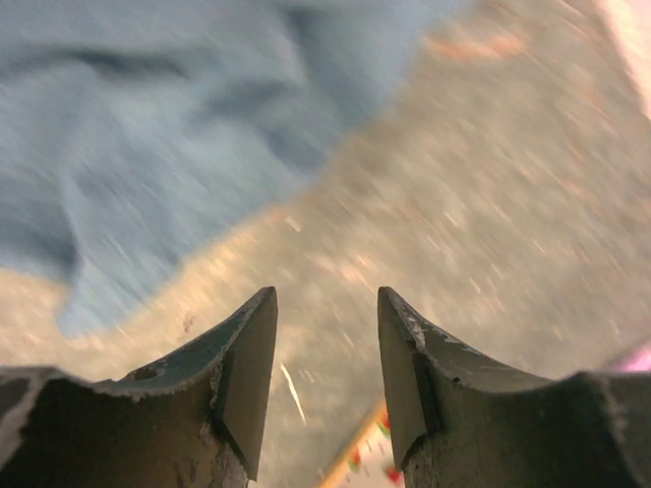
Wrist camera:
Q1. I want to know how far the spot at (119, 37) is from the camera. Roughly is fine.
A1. about 18 centimeters

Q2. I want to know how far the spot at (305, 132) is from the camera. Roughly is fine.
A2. about 24 centimeters

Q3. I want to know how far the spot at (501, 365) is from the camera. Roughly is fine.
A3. about 8 centimeters

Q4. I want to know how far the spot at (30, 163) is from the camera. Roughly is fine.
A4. about 19 centimeters

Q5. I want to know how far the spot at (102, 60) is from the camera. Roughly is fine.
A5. about 18 centimeters

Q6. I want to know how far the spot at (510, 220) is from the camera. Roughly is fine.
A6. about 34 centimeters

